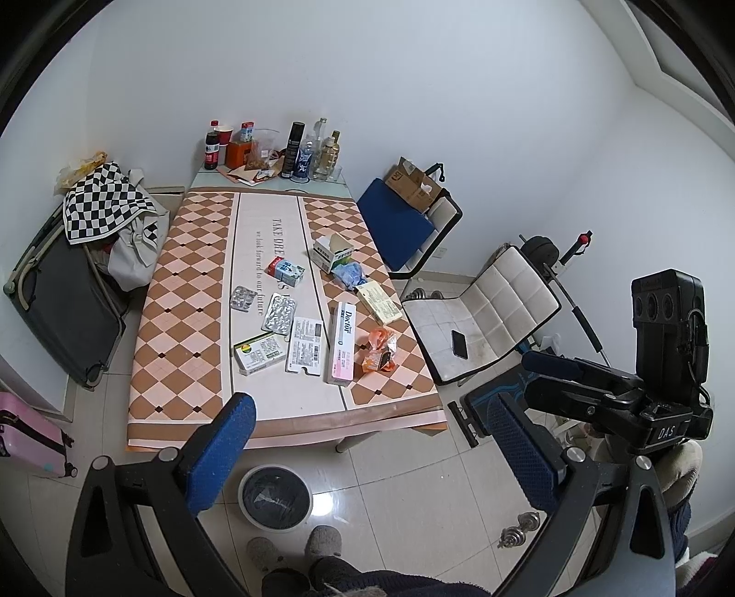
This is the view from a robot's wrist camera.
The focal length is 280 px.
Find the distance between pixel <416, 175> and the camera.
1.153 m
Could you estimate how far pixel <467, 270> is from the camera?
2.185 m
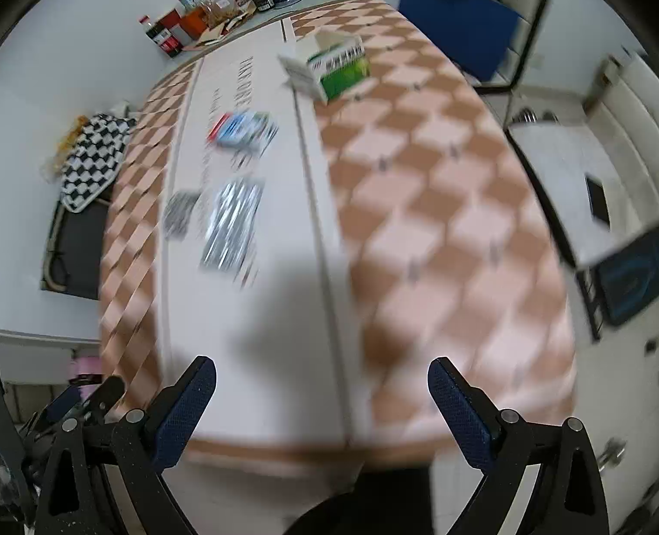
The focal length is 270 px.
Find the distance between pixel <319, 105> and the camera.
0.338 m
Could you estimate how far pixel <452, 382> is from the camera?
0.087 m
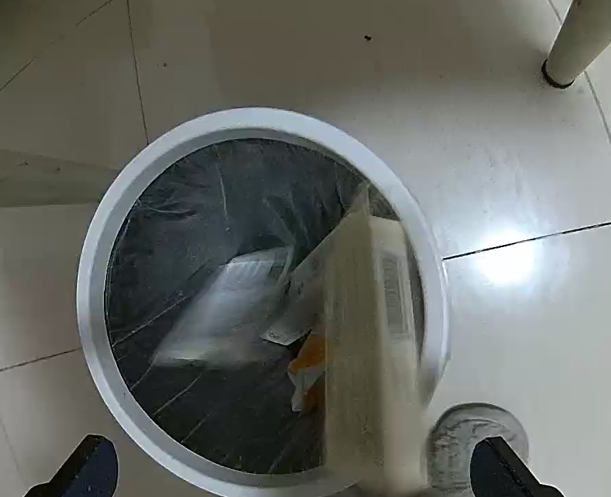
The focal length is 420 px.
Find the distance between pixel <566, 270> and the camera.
0.365 m
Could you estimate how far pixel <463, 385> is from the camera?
0.395 m
